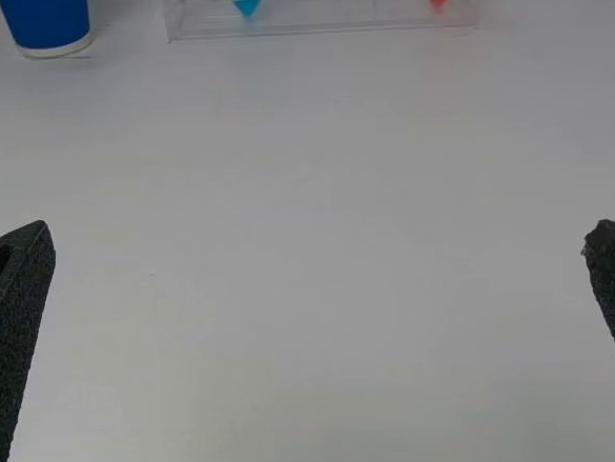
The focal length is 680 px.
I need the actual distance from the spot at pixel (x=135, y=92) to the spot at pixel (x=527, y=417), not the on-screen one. Around 13.3 inches.
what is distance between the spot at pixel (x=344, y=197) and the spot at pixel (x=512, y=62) Around 7.9 inches.
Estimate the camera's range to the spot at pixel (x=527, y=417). Around 10.0 inches.
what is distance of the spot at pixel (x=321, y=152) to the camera Around 15.8 inches.
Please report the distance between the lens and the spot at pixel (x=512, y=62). Around 19.3 inches.
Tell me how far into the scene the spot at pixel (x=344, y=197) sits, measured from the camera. Around 14.4 inches.
